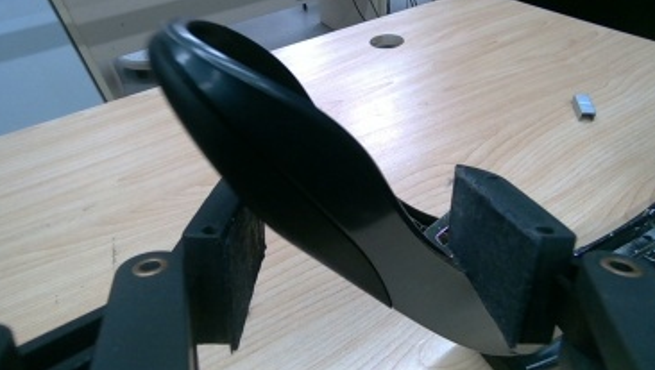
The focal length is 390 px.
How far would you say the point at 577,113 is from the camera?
0.39 meters

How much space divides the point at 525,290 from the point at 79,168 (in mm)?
440

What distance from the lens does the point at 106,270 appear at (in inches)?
11.73

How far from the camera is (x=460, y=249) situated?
10.1cm

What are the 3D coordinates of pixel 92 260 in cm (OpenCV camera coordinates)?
(-18.9, 6.0, 30.6)

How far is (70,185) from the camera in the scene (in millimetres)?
378

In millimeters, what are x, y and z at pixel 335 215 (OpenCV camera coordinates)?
(1, 6, 73)

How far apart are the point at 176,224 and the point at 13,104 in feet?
4.09

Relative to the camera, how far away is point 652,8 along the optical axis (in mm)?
886

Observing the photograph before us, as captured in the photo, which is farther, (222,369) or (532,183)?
(532,183)

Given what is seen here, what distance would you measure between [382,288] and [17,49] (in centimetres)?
145.0

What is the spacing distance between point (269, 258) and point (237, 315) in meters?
0.22

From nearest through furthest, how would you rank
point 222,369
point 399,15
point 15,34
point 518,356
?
point 518,356, point 222,369, point 399,15, point 15,34

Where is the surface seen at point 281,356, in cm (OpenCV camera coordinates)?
(-2.8, 10.5, 24.0)

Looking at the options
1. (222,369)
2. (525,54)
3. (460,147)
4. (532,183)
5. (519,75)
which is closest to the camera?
(222,369)

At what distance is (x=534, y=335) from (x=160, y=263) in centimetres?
7.2

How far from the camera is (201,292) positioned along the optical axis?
0.07 metres

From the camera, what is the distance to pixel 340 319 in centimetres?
25.4

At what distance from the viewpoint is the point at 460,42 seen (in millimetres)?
529

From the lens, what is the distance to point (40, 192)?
37.3cm

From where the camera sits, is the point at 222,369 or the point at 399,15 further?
the point at 399,15

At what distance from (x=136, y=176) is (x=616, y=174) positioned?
1.419 ft

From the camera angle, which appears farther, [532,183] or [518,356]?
[532,183]
